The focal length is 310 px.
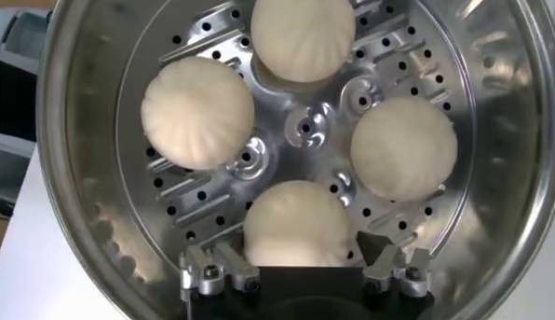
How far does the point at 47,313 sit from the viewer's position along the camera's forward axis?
0.36 m

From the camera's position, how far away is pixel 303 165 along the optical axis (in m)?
0.24

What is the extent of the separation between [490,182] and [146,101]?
23.9 cm

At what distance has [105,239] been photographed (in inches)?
6.89

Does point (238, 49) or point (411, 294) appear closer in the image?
point (411, 294)

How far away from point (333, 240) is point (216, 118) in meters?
0.12

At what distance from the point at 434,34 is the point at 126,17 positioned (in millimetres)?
229

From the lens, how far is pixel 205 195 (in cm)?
23.5

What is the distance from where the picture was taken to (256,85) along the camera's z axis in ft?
0.79

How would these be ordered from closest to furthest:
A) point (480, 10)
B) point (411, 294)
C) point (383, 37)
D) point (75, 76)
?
point (411, 294)
point (75, 76)
point (480, 10)
point (383, 37)

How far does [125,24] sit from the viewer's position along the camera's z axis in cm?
20.8

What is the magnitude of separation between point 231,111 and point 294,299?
11.9 cm

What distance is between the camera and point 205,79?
0.20m

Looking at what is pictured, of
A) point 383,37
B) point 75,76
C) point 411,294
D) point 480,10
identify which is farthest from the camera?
point 383,37

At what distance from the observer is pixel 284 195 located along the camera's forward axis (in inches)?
9.02

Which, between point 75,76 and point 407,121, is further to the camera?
point 407,121

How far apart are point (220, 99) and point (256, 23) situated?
6.5cm

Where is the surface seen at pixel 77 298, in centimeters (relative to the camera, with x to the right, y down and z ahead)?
(-23.6, 16.3, 36.6)

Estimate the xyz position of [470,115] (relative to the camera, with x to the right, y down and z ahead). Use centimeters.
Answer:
(15.3, -3.5, 23.9)

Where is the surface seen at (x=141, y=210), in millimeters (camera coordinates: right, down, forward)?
(-98, 36, 224)

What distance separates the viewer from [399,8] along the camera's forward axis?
24.7 cm

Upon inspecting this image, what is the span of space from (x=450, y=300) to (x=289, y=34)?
7.72 inches
